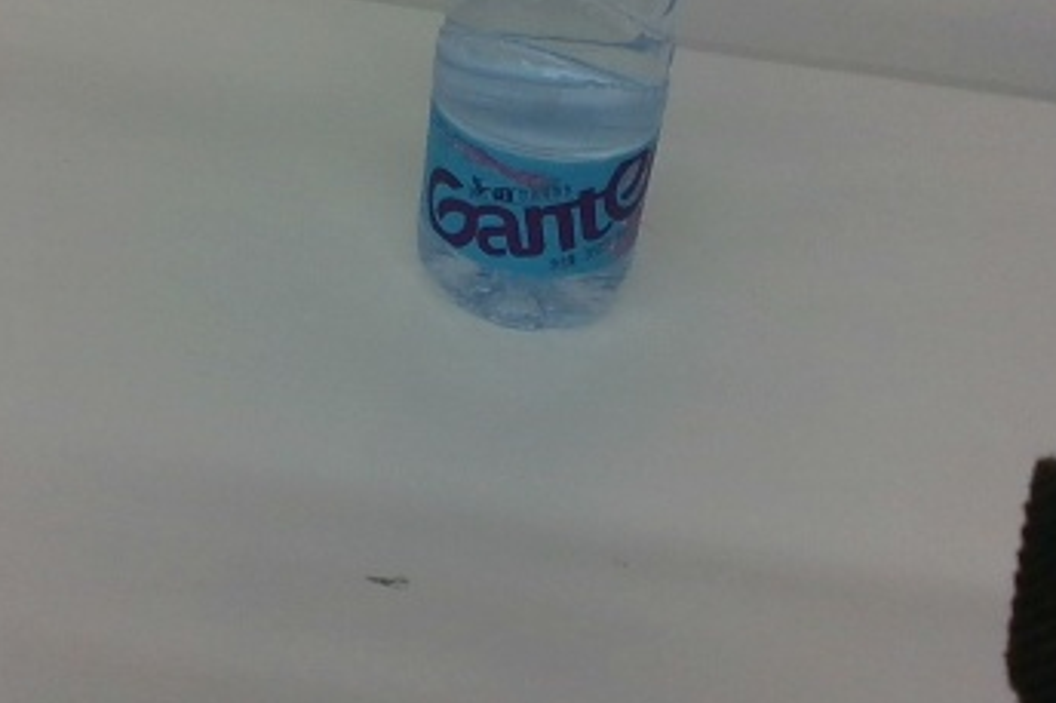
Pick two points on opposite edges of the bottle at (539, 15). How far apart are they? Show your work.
Real size ~ 5.8 cm
Edge pixels: (445, 4), (670, 32)
Size in the image = sqrt((670 - 445)**2 + (32 - 4)**2) = 227 px
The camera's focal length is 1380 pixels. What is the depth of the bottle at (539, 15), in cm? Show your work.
Distance = focal length * real size / size in the image = 1380 * 5.8 / 227 = 35.3 cm
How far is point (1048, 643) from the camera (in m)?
0.111
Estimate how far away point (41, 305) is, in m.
0.386
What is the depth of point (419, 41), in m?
0.554
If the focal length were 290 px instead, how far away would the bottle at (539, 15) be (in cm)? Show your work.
Distance = focal length * real size / size in the image = 290 * 5.8 / 227 = 7.4 cm
